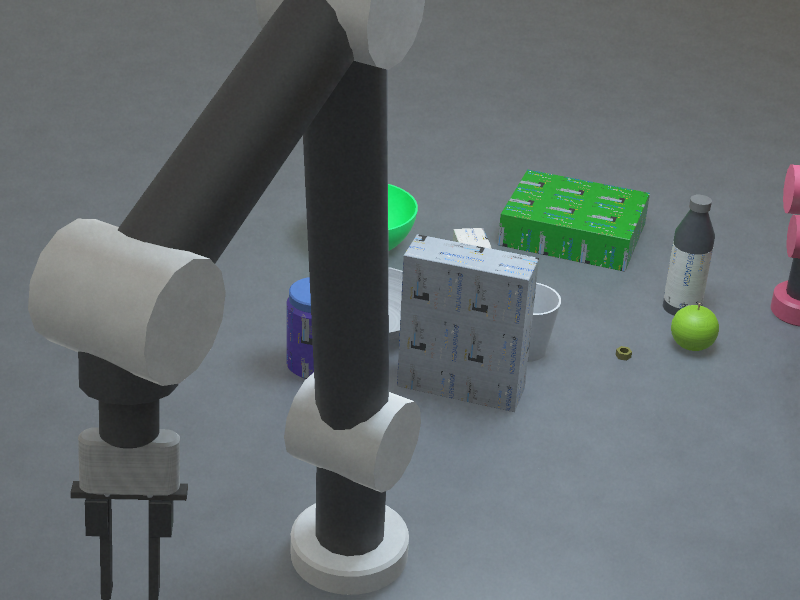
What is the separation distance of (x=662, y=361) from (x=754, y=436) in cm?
18.8

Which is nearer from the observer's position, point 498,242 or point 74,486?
point 74,486

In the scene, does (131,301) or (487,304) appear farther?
(487,304)

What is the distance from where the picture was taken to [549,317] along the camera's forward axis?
1913 mm

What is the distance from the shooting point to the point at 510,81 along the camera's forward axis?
2760mm

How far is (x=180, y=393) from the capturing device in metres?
1.861

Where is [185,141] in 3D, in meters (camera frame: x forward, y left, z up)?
(1.121, 0.170, 0.125)

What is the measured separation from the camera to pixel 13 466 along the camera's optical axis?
1722mm

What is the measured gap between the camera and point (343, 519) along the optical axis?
1.536m

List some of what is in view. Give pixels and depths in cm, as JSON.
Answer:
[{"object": "box", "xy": [466, 321], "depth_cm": 180.6}]

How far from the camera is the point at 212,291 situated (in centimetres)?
108.9

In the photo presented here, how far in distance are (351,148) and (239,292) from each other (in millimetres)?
841

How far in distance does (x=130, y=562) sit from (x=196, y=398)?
1.026ft

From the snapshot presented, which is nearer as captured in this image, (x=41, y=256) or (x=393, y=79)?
(x=41, y=256)

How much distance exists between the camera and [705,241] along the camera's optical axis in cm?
200.2

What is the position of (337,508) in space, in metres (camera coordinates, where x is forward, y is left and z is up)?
(1.530, 0.067, -0.225)

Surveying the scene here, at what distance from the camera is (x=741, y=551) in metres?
1.649

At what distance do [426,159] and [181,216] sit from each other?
140.9 cm
